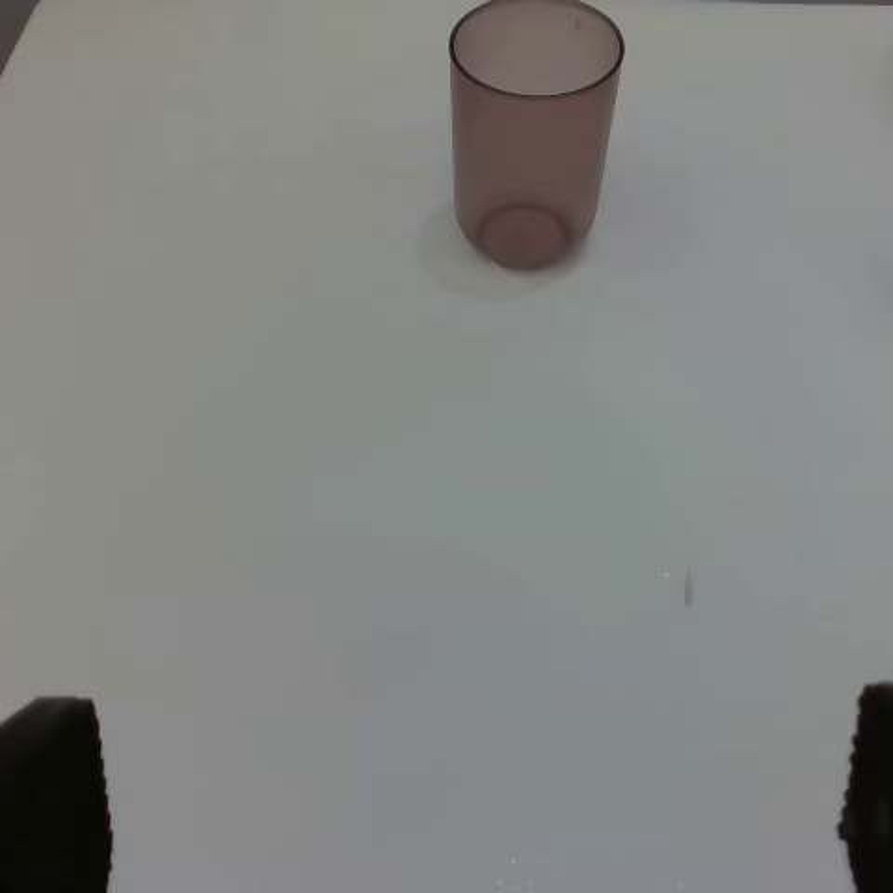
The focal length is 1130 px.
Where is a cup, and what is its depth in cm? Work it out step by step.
Location: (536, 64)
Edges: (454, 134), (609, 134)
Apparent size = 609 - 454 = 155 px
Physical size ≈ 6.1 cm
Distance = focal length × physical size / apparent size = 1130 × 6.1 / 155 = 44.5 cm
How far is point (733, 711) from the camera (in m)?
0.36
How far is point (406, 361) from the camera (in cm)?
46.2
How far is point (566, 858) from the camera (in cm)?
33.2
